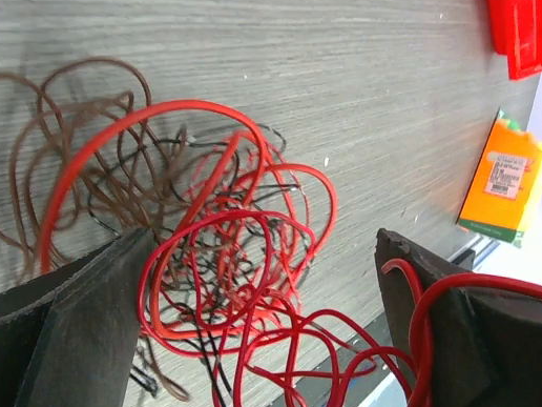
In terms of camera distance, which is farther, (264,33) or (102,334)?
(264,33)

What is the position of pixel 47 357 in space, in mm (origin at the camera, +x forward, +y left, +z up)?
(78, 42, -29)

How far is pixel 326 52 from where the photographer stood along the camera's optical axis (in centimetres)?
24.7

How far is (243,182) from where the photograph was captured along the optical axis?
0.23 meters

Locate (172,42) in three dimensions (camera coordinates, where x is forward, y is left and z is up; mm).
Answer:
(175, 42, 69)

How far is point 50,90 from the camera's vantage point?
0.483 ft

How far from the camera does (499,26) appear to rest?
391mm

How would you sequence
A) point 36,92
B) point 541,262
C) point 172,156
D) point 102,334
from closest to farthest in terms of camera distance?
point 102,334
point 36,92
point 172,156
point 541,262

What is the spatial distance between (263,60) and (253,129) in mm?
38

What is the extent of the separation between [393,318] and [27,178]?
5.41 inches

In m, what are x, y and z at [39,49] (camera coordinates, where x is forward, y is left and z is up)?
(0.141, 0.081, 0.053)

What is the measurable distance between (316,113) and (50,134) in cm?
15.6

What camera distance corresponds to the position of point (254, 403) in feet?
1.01

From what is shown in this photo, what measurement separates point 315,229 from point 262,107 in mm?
108

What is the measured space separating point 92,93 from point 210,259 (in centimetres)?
10.2

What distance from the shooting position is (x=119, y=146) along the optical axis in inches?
6.80

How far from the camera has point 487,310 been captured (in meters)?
0.08

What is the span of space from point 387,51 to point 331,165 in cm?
9.4

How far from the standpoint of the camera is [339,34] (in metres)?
0.25

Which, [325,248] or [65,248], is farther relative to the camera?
[325,248]

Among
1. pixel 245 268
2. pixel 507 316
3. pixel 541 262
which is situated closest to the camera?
pixel 507 316

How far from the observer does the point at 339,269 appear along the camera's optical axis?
0.34 m
